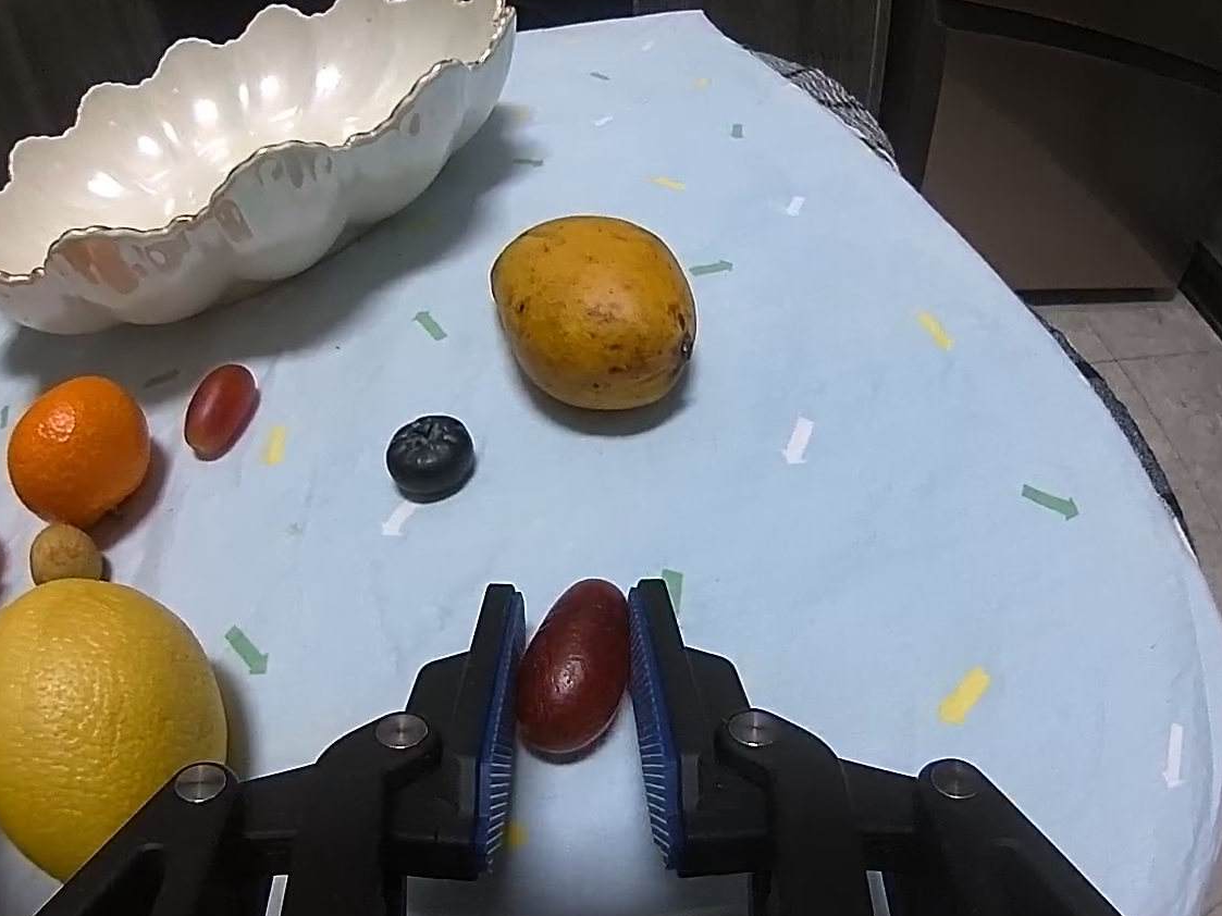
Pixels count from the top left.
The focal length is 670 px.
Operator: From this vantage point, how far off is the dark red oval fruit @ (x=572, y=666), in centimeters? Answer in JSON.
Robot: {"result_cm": 10.4}
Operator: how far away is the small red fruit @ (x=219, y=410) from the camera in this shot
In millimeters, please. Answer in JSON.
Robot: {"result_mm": 175}
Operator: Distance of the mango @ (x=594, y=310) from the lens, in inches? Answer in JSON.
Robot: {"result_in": 5.9}
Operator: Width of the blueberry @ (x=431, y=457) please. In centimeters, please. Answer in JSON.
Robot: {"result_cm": 2.1}
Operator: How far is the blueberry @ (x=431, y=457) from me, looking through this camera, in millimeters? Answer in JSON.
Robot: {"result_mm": 154}
